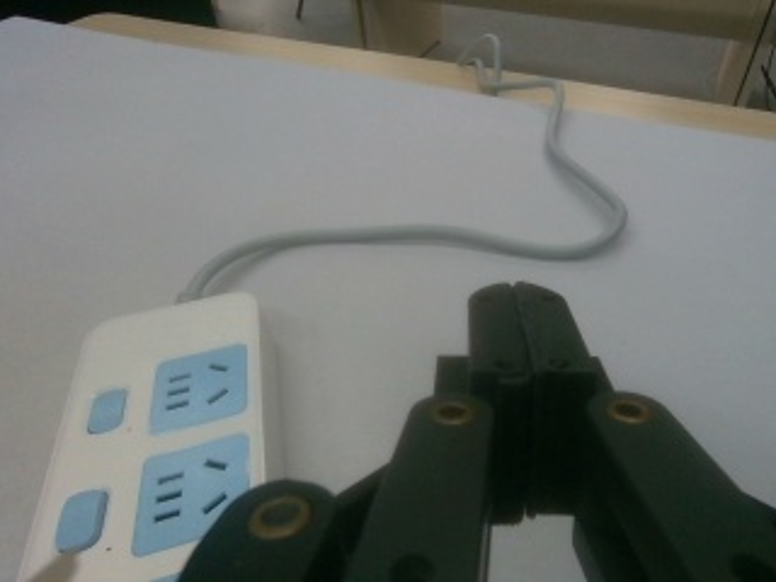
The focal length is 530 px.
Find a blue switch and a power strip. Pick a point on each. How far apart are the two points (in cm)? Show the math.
Blue switch: pixel (81, 517), depth ≈ 16.0 cm
Power strip: pixel (168, 442), depth ≈ 18.0 cm
Gap in the image plane ≈ 2.3 cm
Depth gap = 18.0 - 16.0 = 2.0 cm
Distance = √(gap in the image plane² + depth gap²) = √(2.3² + 2.0²) = 3.0 cm
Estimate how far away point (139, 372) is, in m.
0.20
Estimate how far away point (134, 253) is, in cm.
29.4
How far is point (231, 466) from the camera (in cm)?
17.3
